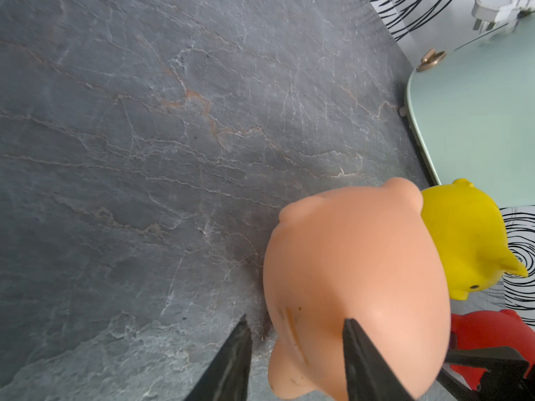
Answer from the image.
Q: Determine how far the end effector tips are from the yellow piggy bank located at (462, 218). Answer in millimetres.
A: Something like 218 mm.
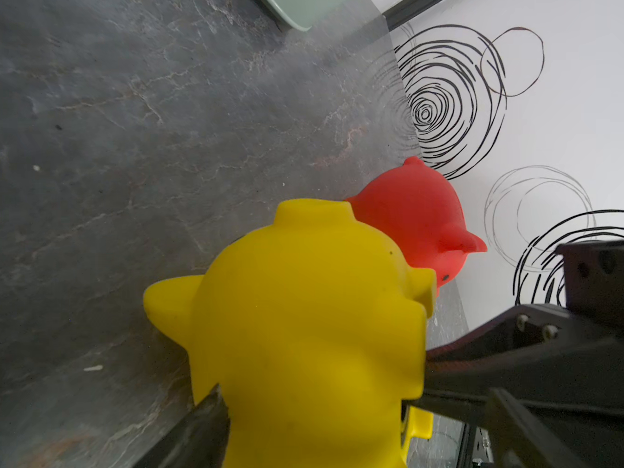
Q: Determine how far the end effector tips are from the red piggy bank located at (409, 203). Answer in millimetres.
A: Something like 187 mm.
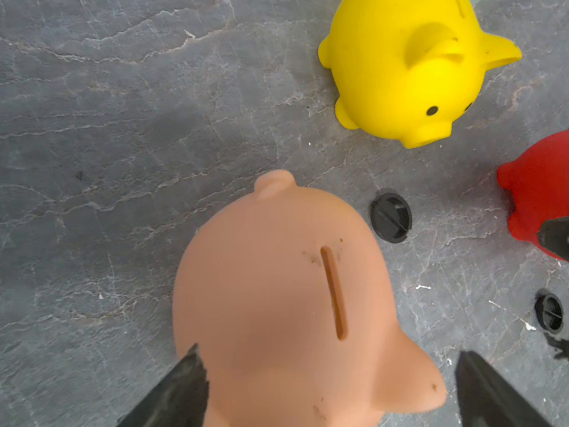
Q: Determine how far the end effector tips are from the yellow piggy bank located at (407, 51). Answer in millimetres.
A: Something like 161 mm.
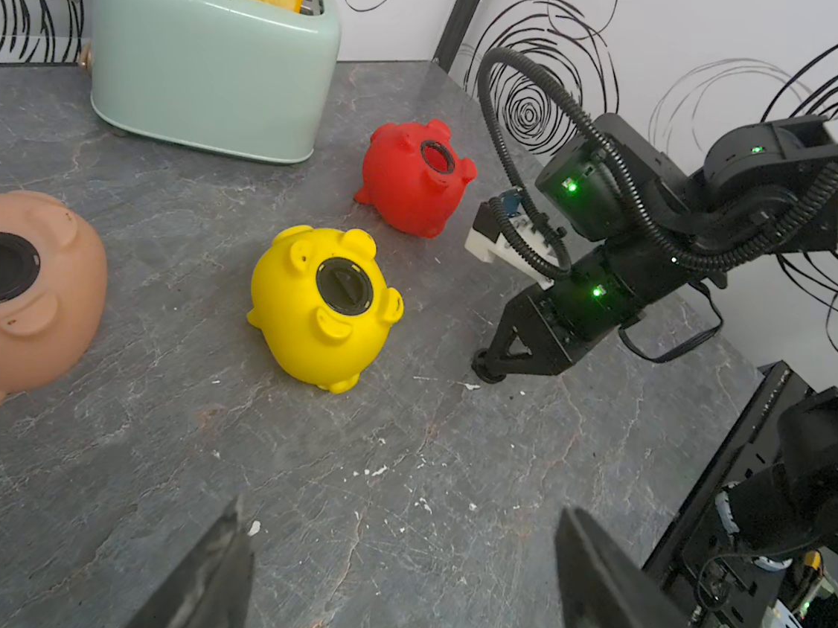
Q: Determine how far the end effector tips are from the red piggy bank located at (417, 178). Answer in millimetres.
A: Something like 434 mm.
